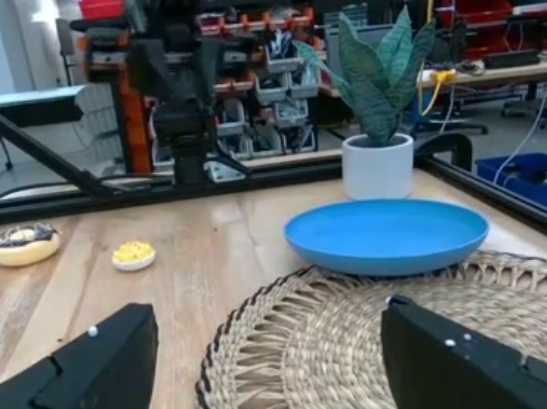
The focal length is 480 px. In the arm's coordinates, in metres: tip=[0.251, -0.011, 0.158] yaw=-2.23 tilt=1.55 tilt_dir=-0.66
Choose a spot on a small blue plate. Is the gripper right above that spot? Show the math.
Small blue plate: pixel (383, 236)
Spot straight below the gripper: below the image
Gap right in the image ≈ 0.145 m
Gap up in the image ≈ 0.383 m
Image right, in the arm's axes = (cos(yaw), sin(yaw)) = (cos(-2.23), sin(-2.23)) = (-0.612, -0.790)
Image up, in the arm's axes = (-sin(yaw), cos(yaw)) = (0.790, -0.612)
Move = gap right * image right + gap up * image up = 0.145 * (-0.612, -0.790) + 0.383 * (0.790, -0.612) = (0.214, -0.349) m
Goal = tip + move = (0.251, -0.011) + (0.214, -0.349) = (0.465, -0.360) m
Distance to move = sqrt(0.214^2 + (-0.349)^2) = 0.409 m
Lined up (within 0.02 m)? 0.409 >= 0.02, so no
